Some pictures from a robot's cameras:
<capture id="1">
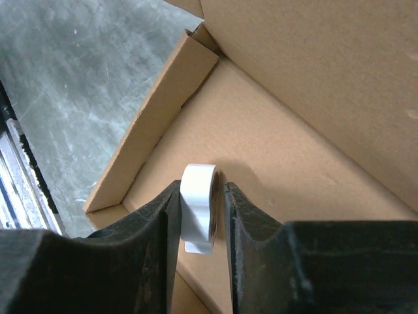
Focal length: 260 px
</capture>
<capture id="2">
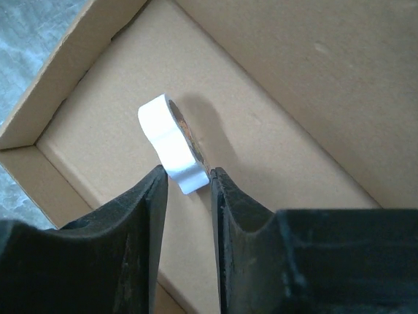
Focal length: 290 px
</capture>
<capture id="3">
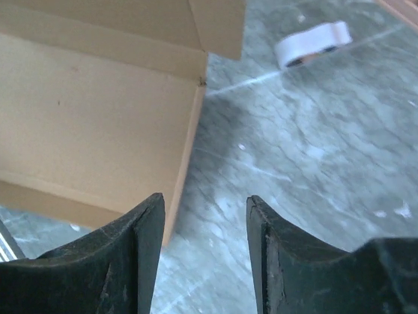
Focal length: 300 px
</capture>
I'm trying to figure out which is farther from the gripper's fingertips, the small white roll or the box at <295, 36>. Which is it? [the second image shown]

the box

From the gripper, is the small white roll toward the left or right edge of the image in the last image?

right

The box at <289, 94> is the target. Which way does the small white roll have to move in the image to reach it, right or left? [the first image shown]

right

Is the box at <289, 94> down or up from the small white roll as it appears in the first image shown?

up

